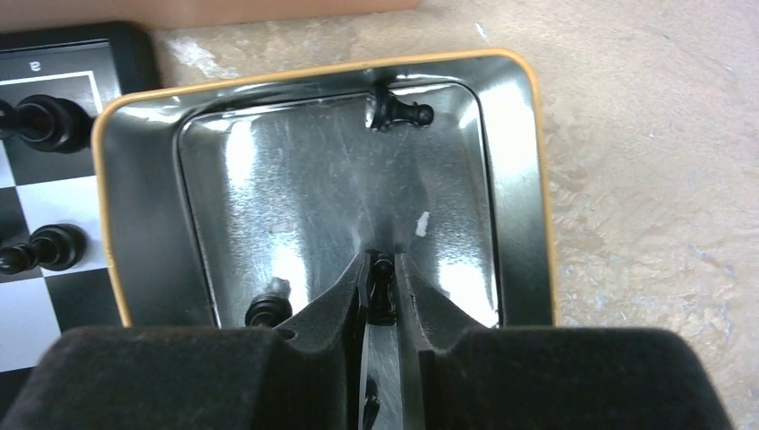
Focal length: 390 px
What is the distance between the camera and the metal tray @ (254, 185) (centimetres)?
About 14.6 cm.

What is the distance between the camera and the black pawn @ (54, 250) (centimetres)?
About 12.3 cm.

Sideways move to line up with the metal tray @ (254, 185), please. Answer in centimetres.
Left 4.8 cm.

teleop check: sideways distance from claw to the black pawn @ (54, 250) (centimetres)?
Left 10.5 cm.

